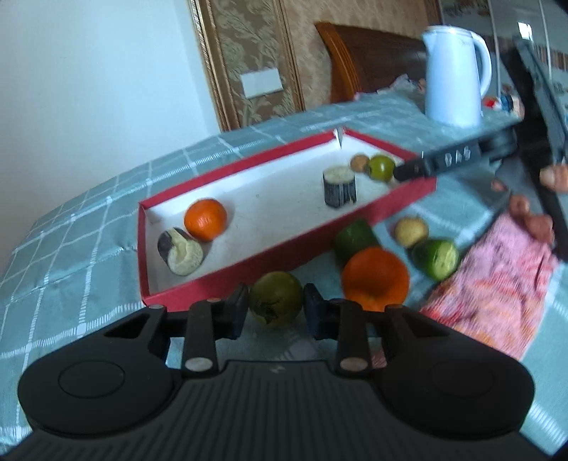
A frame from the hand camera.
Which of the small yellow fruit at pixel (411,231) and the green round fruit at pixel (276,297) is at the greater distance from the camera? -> The small yellow fruit, I'd say.
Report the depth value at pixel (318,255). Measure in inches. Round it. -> Looks like 8 in.
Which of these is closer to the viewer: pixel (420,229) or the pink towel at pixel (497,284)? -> The pink towel at pixel (497,284) is closer.
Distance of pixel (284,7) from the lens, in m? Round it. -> Roughly 0.85 m.
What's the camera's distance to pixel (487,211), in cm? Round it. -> Roughly 22 cm from the viewpoint.
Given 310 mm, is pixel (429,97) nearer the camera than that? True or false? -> false
